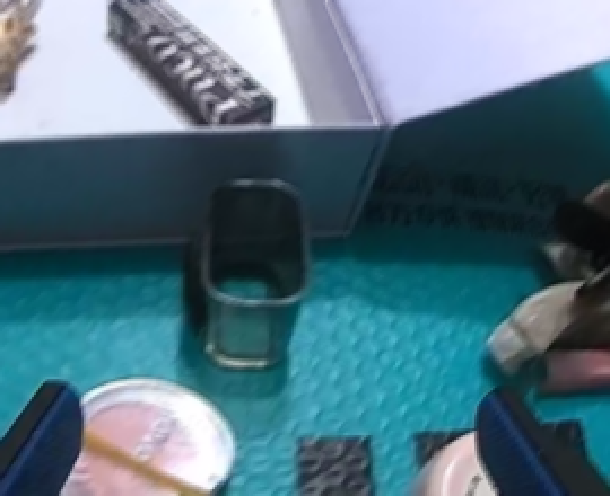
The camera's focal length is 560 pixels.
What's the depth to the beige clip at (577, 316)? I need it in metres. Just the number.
0.177
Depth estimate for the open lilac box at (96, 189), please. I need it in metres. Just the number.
0.175
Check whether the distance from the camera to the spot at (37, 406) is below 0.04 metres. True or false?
False.
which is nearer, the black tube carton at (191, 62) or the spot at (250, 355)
spot at (250, 355)
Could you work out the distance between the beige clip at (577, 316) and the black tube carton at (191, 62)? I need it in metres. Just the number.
0.192
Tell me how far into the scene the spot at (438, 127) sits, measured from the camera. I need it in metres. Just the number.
0.278
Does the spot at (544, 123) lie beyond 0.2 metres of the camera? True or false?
True.
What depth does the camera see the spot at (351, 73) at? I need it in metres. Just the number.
0.200
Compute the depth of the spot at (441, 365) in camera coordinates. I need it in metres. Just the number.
0.195
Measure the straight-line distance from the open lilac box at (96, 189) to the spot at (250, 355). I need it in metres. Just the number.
0.074
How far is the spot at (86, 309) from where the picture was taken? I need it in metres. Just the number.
0.184
